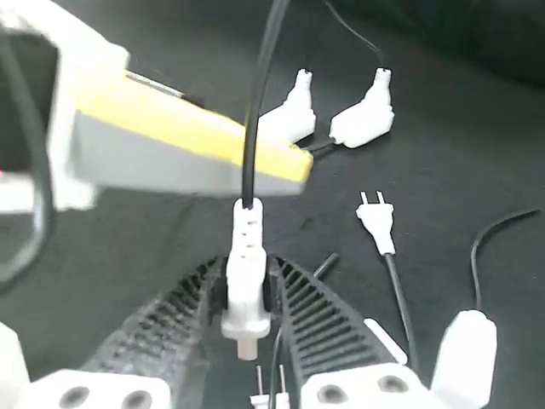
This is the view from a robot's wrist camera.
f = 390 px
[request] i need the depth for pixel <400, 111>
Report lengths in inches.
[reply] 13.5 inches
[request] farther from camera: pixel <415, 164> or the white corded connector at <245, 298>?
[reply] pixel <415, 164>
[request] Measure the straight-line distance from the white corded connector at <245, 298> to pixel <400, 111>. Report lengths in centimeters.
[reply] 28.0 centimeters
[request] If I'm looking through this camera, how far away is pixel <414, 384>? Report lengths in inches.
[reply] 2.9 inches
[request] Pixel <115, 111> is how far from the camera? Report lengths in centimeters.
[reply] 9.7 centimeters
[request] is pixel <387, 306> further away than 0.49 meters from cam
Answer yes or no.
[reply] no
